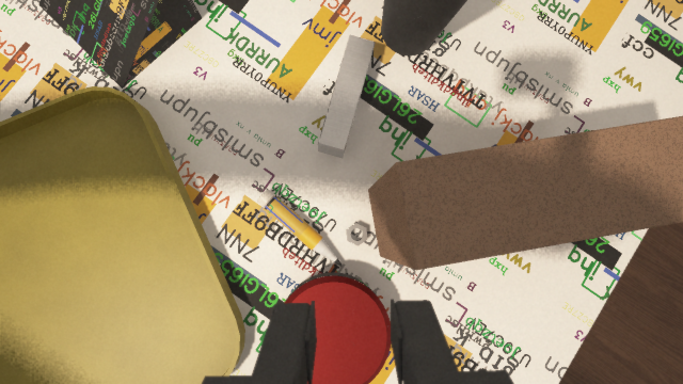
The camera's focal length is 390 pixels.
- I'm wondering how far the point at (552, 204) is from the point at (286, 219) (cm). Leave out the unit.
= 18.6
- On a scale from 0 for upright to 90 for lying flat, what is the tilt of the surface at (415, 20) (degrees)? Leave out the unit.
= 5
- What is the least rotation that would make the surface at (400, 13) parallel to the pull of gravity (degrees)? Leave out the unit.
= 5
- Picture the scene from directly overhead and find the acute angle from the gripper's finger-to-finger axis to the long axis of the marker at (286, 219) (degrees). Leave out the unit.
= 43
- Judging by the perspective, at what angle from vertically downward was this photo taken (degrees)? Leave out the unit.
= 7
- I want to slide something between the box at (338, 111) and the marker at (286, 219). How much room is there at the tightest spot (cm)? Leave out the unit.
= 5.1
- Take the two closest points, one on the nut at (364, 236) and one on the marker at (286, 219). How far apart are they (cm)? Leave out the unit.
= 1.4
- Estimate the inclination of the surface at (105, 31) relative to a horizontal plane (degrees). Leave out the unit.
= 36
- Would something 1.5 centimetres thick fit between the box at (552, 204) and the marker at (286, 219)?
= Yes
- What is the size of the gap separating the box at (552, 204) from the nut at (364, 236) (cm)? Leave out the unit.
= 0.8
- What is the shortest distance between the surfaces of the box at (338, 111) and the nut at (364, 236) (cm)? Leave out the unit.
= 5.5
